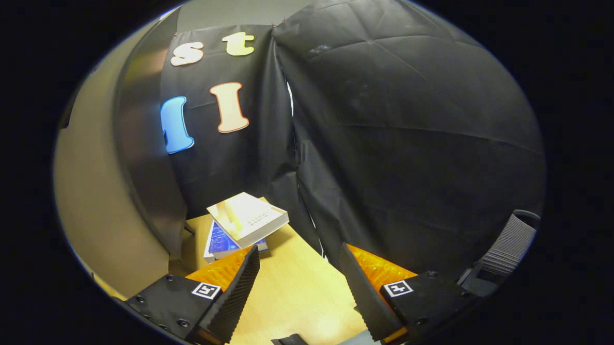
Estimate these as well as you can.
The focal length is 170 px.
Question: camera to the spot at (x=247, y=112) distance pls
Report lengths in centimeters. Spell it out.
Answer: seventy-eight centimetres

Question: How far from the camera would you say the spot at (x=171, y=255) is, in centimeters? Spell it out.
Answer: twenty-two centimetres

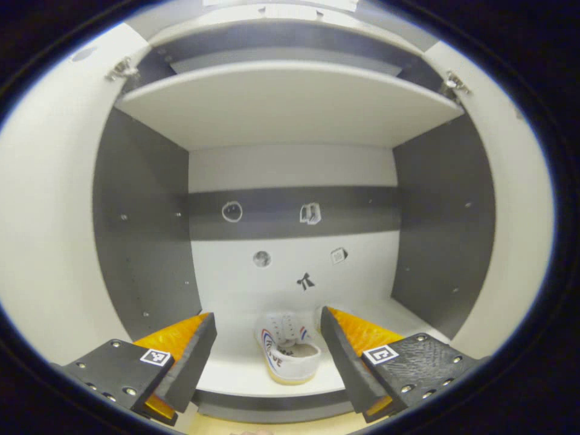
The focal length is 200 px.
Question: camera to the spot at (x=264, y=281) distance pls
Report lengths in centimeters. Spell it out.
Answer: forty-two centimetres

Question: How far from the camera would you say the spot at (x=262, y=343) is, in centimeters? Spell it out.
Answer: twenty-six centimetres

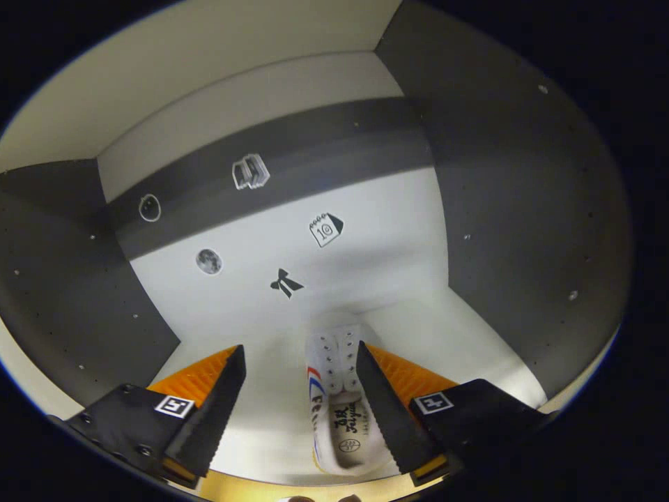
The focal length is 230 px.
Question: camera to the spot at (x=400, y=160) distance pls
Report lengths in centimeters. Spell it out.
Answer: twenty-six centimetres

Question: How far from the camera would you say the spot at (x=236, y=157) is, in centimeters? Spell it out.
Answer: twenty-three centimetres

